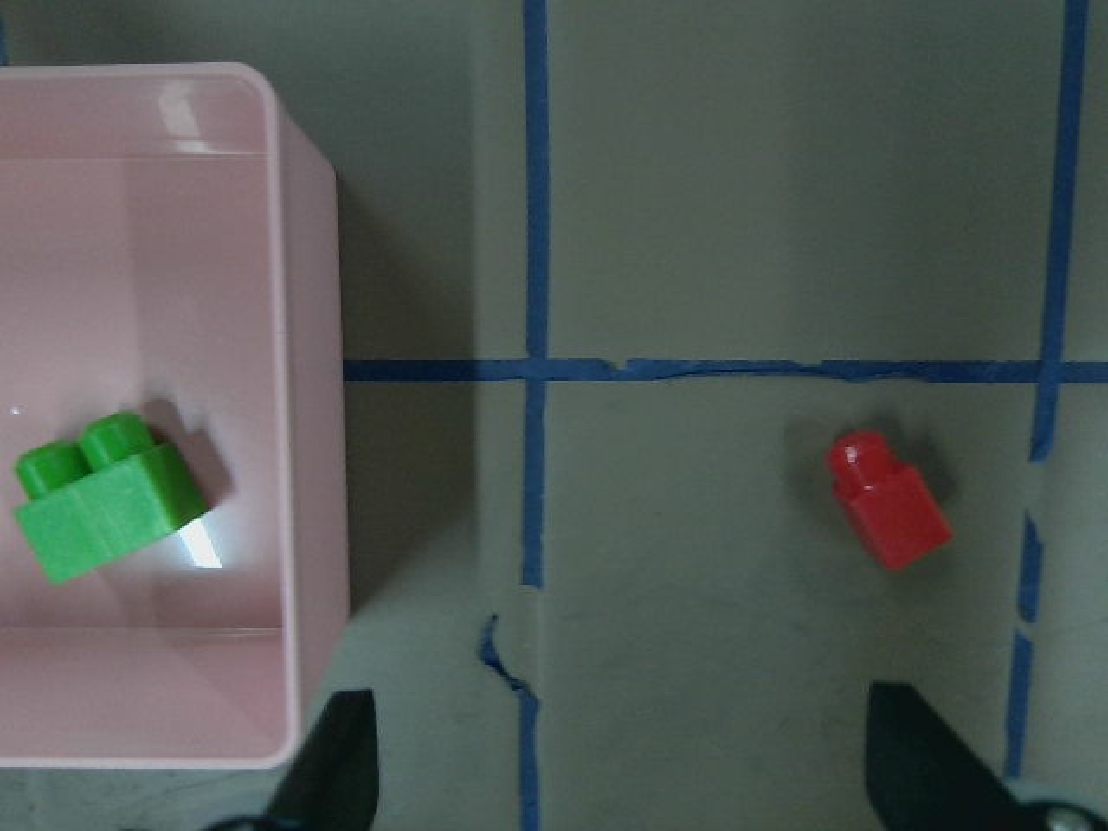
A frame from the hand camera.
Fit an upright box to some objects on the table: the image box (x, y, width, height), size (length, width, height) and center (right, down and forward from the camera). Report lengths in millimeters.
red toy block: [828, 429, 124, 141]; [59, 35, 31]; [144, 35, 359] mm

